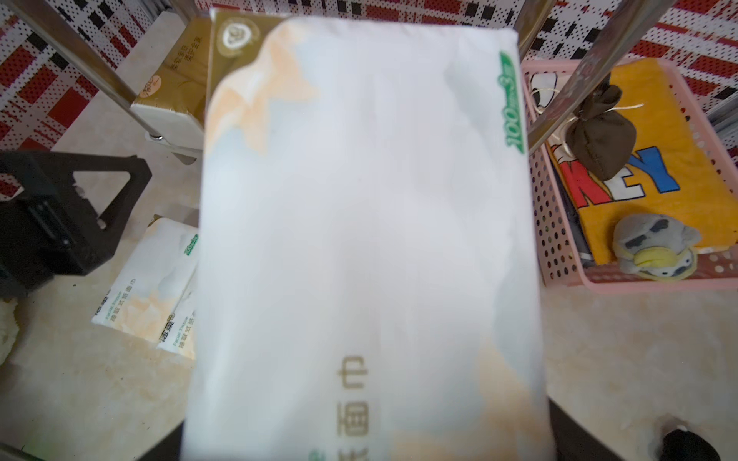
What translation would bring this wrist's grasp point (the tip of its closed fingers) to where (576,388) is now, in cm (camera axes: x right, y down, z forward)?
(26.4, 14.4, 23.6)

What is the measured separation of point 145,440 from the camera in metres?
0.308

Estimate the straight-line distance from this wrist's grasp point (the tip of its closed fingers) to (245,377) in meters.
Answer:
0.056

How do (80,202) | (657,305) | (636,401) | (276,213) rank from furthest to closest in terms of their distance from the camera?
(657,305), (636,401), (80,202), (276,213)

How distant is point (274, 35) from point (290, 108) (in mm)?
19

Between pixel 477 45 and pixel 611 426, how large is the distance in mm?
458

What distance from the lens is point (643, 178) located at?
13.53 inches

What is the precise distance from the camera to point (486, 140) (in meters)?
0.066

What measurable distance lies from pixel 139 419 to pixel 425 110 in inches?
18.07

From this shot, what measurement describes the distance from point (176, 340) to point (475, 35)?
37.4 centimetres

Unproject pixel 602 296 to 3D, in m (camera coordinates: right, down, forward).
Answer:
(0.334, 0.094, 0.371)

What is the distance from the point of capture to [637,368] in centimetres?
34.0

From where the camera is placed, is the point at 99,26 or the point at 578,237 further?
the point at 99,26

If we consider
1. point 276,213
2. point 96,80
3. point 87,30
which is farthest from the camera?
point 87,30

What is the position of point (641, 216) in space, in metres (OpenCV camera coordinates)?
(0.314, -0.011, 0.299)

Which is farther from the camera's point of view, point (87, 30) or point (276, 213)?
point (87, 30)

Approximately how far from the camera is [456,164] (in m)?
0.064

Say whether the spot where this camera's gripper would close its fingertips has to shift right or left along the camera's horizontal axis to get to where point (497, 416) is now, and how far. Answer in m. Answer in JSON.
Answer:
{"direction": "right", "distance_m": 0.025}

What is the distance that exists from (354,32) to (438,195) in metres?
0.046

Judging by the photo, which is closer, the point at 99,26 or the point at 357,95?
the point at 357,95

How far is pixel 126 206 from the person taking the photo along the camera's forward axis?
18.6cm

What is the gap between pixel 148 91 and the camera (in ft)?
1.002

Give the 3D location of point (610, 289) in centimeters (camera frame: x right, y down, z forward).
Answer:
(27.2, 6.6, 29.2)

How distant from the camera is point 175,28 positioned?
1.816 feet

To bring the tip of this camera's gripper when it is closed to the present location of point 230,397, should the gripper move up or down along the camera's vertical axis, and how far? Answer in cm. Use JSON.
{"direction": "up", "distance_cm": 2.0}

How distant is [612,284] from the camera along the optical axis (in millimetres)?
293

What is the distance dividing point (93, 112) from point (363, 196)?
68.5 centimetres
